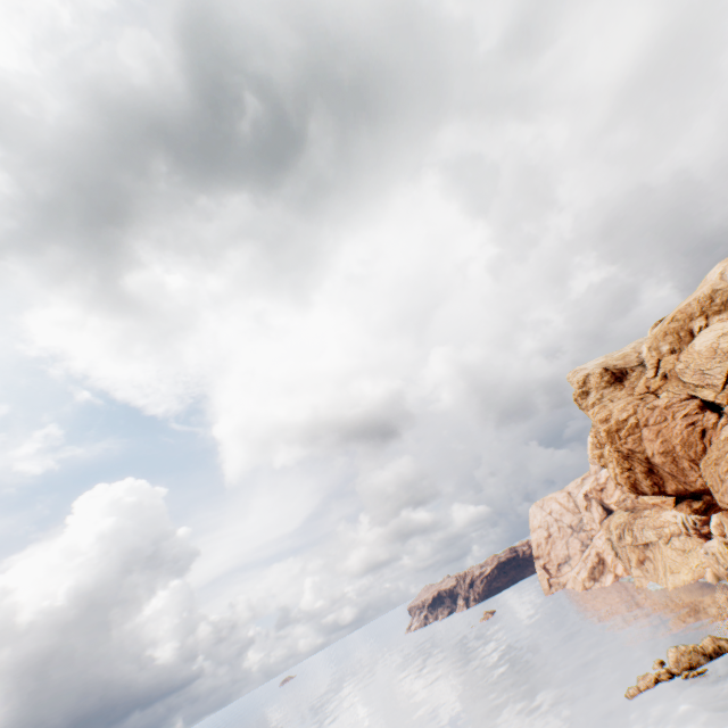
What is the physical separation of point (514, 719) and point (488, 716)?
8.35 m

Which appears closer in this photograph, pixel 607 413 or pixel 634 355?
pixel 607 413

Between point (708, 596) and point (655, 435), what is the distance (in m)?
51.2

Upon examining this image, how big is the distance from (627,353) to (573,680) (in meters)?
60.1

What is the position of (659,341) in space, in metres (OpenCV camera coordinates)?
(43.41, -3.26, 53.53)

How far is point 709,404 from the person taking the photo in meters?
43.0

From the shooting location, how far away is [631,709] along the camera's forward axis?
167ft

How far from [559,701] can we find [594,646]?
18391mm

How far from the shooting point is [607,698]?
56031 mm

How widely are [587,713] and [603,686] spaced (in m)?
7.01

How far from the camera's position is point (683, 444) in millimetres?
43500

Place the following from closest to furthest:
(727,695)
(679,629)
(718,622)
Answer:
(727,695) < (718,622) < (679,629)

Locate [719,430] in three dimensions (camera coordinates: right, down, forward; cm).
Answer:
(3958, 741, 4053)

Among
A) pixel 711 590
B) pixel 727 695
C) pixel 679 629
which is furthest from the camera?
pixel 711 590

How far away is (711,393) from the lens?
42906 mm

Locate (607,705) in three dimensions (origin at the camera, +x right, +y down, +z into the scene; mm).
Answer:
(36553, 51208, 54531)

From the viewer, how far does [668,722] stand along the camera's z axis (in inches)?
1780

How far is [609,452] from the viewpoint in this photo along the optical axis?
54812 millimetres

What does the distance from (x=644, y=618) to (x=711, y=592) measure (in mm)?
13356

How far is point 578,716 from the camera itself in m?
55.9

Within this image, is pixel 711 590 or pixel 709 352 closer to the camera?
pixel 709 352

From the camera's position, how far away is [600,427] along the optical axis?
57.0 metres
